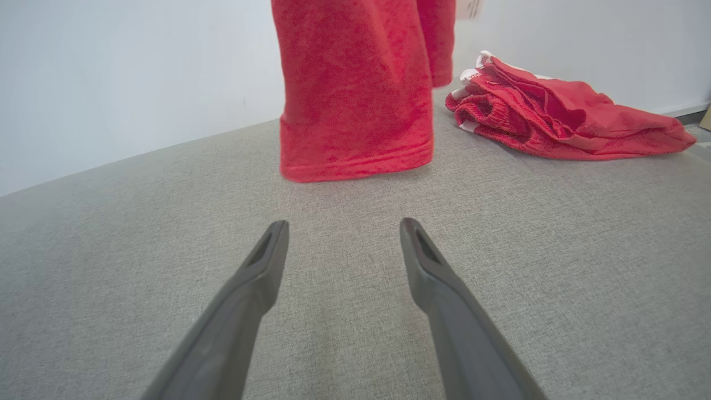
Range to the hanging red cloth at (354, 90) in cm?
Roughly 21.4 centimeters
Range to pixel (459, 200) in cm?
Roughly 21.8 centimeters
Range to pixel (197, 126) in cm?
Roughly 60.0 centimeters
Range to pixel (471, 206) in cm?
Roughly 21.1 centimeters
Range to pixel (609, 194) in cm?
Roughly 20.2 centimeters
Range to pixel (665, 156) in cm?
Roughly 22.8 centimeters
